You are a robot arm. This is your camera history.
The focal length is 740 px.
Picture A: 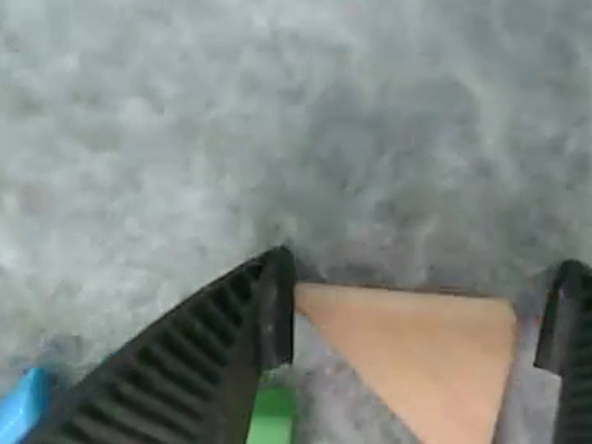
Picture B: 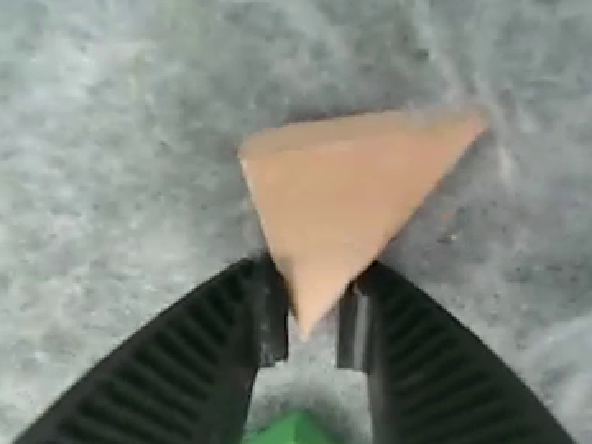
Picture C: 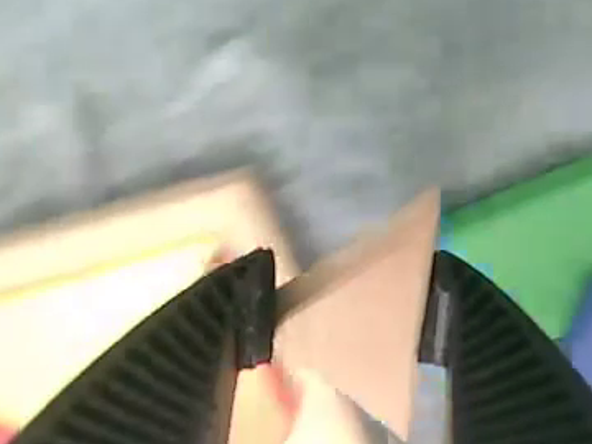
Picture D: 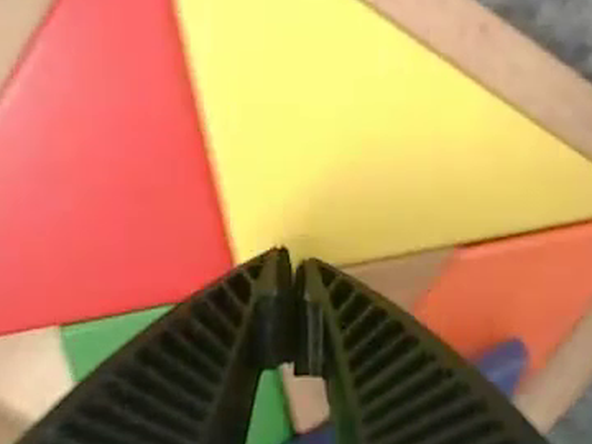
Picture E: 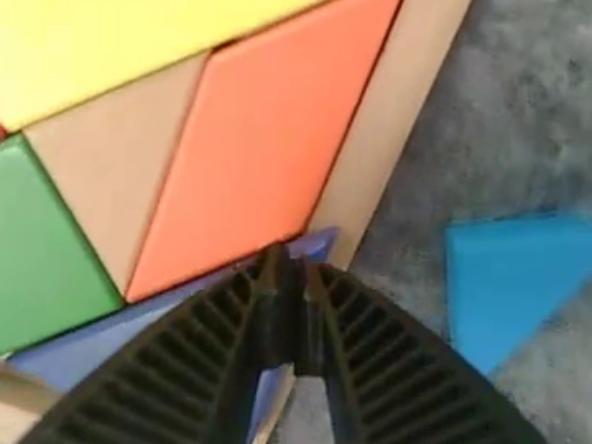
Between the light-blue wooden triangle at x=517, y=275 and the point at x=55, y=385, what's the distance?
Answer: It comes to 4 inches.
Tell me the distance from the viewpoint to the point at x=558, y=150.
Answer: The camera is 5 inches from the point at x=558, y=150.
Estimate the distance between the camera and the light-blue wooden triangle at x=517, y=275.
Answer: The camera is 5 inches from the light-blue wooden triangle at x=517, y=275.
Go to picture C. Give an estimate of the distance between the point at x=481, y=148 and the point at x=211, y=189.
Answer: I'd say 2 inches.
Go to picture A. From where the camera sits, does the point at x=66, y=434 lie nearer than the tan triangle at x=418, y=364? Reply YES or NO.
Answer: YES
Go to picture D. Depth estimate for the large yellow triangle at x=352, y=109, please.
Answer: It's 5 inches away.
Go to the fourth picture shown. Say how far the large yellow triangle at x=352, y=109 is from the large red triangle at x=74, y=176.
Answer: The distance is about 2 inches.
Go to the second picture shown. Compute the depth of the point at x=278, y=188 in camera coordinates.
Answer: That's 4 inches.
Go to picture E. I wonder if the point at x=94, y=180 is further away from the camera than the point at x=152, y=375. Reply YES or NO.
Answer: YES
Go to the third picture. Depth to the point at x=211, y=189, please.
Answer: Roughly 6 inches.
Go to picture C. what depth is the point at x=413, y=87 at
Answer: Maybe 6 inches.
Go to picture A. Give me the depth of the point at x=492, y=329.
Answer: Roughly 5 inches.
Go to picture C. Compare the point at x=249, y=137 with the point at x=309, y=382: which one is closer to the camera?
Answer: The point at x=249, y=137, I think.
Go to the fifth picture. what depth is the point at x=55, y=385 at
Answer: The camera is 6 inches from the point at x=55, y=385.
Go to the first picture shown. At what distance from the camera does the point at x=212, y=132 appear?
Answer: Roughly 4 inches from the viewpoint.
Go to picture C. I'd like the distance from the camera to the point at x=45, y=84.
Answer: Maybe 6 inches.
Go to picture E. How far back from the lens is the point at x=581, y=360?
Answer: It's 6 inches away.
